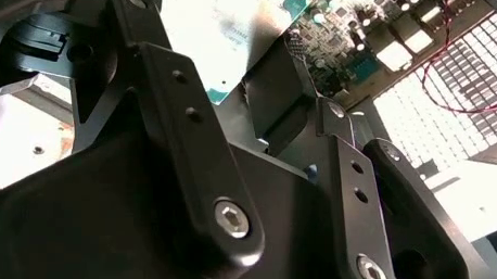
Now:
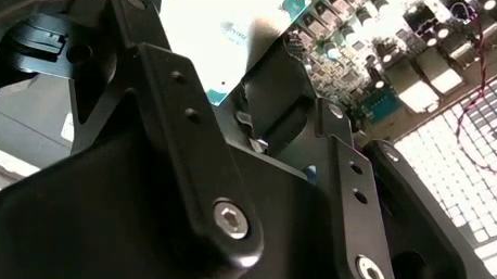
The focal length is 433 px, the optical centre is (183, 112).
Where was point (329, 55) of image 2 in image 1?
[315, 21]
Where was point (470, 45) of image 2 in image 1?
[439, 9]
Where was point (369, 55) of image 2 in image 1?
[351, 21]
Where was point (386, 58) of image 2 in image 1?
[366, 22]
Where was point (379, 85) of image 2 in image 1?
[360, 47]
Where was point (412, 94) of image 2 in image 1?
[389, 54]
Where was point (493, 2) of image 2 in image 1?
out of view
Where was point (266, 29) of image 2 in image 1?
moved
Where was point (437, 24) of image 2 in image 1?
out of view
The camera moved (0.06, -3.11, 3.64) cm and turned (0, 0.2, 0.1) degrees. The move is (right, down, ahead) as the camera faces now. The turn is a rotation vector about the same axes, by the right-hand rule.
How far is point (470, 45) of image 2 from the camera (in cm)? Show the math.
In image 1: (439, 9)
Lens distortion: too large to triangulate
Depth by eye ≈ 26.8 cm
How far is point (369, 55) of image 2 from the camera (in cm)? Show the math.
In image 1: (351, 21)
Lens distortion: small
Without the rotation = (351, 21) rotated by (0, -0.2, -0.1) degrees = (349, 21)
Shift in y = 21 - 55 = -34 px
Pixels from centre = 21 - 112 = -91 px
Depth = (focal length × move down - pixels from centre × move ahead) / shift = (433 × (-3.11) - (-91) × 3.64) / (-34) = (-1346.63 - (-331.24)) / (-34) = -1015.39 / (-34) = 29.9 cm
